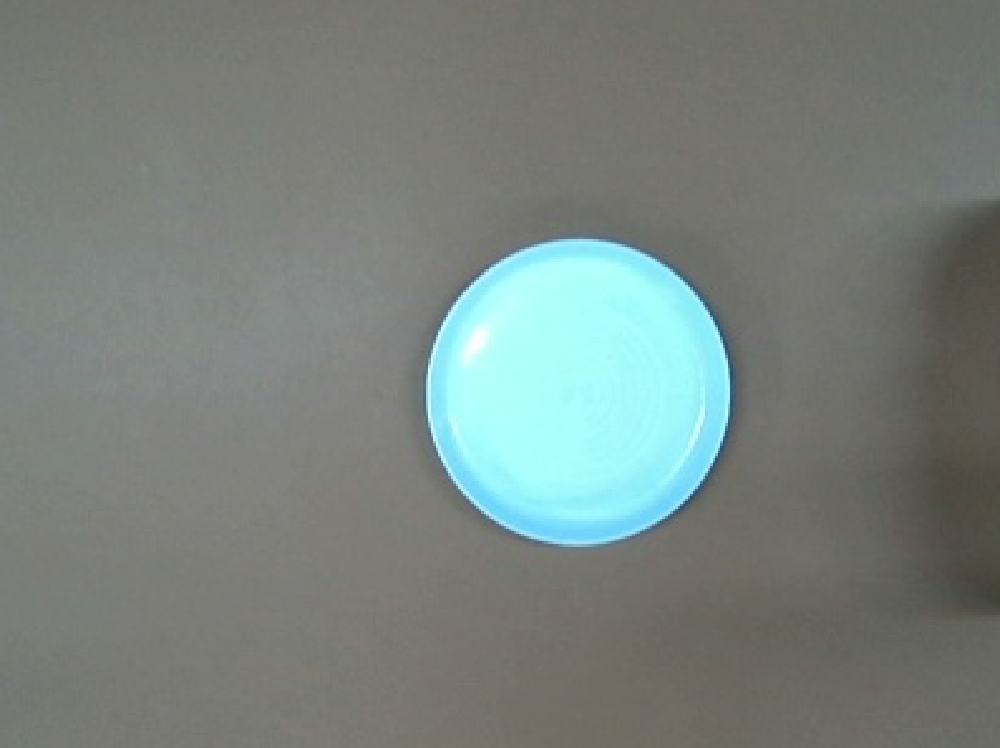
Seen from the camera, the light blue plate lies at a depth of 24 inches.
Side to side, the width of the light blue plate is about 7 inches.
